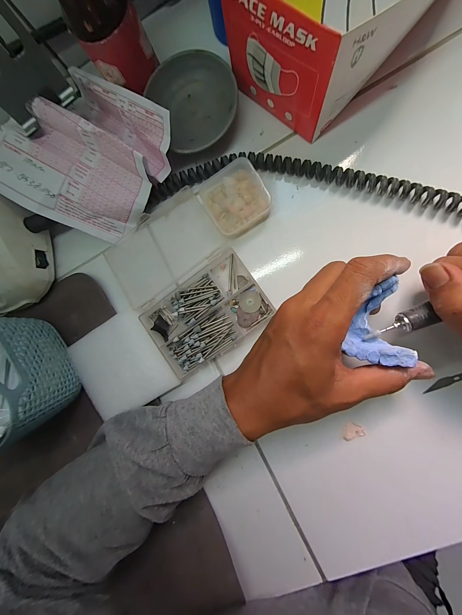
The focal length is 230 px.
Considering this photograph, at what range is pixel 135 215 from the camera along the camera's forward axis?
23.7cm

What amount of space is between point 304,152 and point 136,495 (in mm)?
326

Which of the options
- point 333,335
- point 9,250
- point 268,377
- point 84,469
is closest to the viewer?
point 333,335

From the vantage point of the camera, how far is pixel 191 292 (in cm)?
23.3

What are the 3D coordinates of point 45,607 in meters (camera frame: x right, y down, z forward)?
(-0.132, 0.214, 0.165)

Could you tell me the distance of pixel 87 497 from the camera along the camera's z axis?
18.7 centimetres

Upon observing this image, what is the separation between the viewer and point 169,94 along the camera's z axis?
0.756 ft

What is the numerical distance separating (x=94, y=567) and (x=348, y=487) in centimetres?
22.9

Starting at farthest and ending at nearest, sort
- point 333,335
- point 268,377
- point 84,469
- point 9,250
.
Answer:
1. point 9,250
2. point 84,469
3. point 268,377
4. point 333,335

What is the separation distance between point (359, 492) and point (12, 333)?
358 mm

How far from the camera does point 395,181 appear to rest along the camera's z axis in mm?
200

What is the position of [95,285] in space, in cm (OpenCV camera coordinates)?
(-14.7, -2.4, 25.2)

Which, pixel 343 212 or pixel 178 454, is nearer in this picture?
pixel 178 454

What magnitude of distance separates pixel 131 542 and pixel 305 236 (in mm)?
316

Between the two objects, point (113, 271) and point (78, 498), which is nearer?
point (78, 498)

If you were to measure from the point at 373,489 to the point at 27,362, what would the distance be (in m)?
0.340

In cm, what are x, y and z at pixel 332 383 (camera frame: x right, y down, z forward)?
(7.2, 5.4, 16.4)

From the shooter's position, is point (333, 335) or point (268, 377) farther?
point (268, 377)

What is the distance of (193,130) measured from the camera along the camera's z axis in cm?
23.1

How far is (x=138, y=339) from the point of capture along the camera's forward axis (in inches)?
9.19

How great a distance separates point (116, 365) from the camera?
23.8 cm

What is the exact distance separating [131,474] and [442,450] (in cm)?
27.0

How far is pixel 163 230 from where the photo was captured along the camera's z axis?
0.808ft
